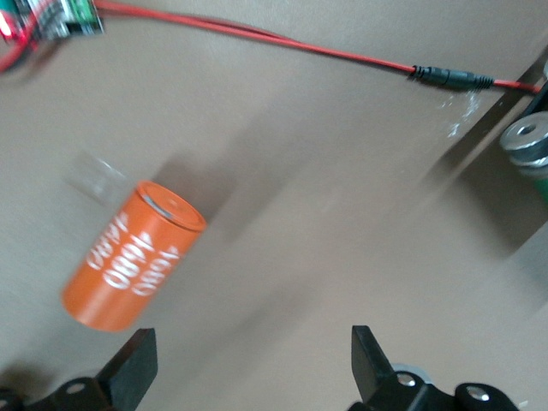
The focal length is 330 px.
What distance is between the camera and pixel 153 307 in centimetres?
23.2

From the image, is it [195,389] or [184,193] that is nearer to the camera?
[184,193]

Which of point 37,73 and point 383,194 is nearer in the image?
point 37,73

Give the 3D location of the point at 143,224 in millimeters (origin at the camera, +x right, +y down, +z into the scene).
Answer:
(-70, 8, 175)

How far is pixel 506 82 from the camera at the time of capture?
0.760 feet

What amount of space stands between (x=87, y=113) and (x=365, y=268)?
0.705 feet

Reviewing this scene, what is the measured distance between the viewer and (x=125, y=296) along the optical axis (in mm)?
183

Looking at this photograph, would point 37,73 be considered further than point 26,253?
No

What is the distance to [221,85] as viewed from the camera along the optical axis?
0.20m

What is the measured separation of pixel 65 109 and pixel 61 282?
11.1 cm

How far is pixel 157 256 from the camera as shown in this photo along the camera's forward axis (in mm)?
181

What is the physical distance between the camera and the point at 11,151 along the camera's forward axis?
0.19 metres

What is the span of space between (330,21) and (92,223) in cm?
19.6

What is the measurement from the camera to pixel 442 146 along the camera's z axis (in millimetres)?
241

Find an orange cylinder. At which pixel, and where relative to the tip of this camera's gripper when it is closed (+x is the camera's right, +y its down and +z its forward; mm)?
[133,257], offset (-67, -36, 13)

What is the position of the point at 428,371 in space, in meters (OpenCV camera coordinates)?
(0.137, 0.146, 0.297)

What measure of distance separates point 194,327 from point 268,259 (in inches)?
2.90

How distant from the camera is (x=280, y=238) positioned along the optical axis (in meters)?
0.24
